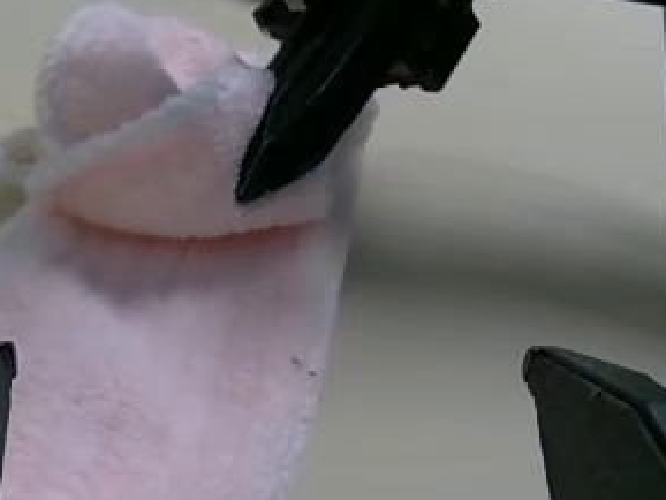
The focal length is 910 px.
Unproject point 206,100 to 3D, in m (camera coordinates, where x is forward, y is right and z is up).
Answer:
(0.288, -0.041, 0.047)

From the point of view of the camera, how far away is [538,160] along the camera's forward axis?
42.3 cm

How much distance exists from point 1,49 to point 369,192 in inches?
7.61

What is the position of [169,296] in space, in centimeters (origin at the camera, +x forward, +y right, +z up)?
(29.0, -5.3, -1.5)

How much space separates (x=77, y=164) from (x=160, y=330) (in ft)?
0.211

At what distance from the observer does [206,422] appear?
0.252 metres

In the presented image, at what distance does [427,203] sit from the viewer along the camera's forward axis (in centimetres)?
37.8

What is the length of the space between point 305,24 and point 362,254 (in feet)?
0.276

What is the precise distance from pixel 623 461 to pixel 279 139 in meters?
0.207

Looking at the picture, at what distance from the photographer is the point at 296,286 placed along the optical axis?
309 millimetres

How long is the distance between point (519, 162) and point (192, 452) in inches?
9.11

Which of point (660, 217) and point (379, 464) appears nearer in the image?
point (379, 464)

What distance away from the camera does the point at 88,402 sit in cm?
24.4

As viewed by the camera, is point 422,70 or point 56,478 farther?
point 422,70

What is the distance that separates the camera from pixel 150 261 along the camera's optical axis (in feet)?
0.986

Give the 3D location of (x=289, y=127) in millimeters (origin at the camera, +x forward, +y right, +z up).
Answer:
(295, -15, 38)

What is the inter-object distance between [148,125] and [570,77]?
28.3 cm

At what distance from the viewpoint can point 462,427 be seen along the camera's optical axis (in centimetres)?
28.1

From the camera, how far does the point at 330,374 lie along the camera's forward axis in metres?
0.285

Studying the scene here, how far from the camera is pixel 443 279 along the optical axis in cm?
33.9
